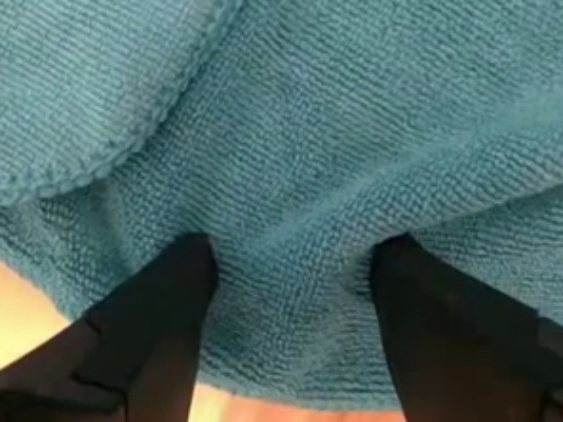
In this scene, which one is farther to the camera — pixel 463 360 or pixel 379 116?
pixel 379 116

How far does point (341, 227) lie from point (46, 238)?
4.9cm

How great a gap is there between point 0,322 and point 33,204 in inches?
0.88

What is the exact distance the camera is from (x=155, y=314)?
0.075m

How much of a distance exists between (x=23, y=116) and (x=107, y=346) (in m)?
0.047

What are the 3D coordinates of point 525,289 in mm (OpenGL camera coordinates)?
(43, -14, -114)

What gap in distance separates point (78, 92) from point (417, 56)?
0.183 feet

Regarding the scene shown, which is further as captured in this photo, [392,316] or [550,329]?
[392,316]

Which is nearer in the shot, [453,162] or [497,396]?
[497,396]

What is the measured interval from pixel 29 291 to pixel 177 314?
40mm

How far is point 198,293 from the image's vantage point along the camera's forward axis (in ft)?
0.300

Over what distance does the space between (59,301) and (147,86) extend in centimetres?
3.8

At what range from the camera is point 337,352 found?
111mm

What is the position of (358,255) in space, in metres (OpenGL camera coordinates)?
(0.013, -0.007, -0.105)

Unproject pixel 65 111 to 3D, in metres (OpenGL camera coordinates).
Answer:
(-0.035, 0.016, -0.096)

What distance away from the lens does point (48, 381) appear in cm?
5.9

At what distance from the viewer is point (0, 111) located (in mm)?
95

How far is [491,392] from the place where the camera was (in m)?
0.072

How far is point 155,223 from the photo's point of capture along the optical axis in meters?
0.107

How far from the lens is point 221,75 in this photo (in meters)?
0.103

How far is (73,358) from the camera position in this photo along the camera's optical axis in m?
0.063
